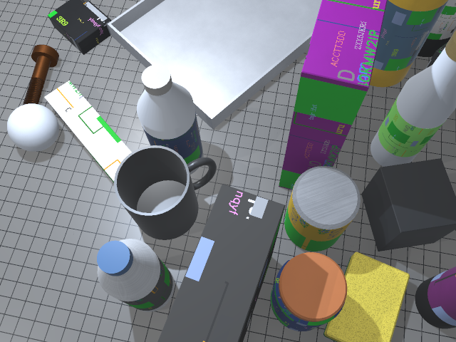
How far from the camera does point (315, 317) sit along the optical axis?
1.373ft

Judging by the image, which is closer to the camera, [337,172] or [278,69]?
[337,172]

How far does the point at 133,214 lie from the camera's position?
49.3 centimetres

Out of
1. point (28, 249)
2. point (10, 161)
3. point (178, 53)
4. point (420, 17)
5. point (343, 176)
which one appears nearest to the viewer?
point (343, 176)

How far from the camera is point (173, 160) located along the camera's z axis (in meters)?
0.53

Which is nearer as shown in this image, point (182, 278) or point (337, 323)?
point (337, 323)

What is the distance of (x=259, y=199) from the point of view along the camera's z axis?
0.38 m

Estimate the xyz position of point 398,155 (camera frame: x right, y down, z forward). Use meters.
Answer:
(0.221, -0.020, 0.566)

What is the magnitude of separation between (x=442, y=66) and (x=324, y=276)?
23.7cm

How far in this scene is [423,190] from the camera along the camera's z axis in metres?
0.49

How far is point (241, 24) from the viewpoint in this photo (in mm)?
711

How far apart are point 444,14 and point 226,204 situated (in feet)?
1.45

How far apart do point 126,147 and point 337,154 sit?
281 millimetres

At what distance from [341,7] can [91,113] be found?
1.226 ft

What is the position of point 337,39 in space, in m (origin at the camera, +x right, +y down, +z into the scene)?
(0.093, -0.112, 0.373)

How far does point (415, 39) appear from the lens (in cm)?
56.2

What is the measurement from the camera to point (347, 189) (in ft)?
1.57

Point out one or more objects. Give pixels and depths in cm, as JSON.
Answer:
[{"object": "box", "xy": [81, 24], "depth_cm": 68.8}]
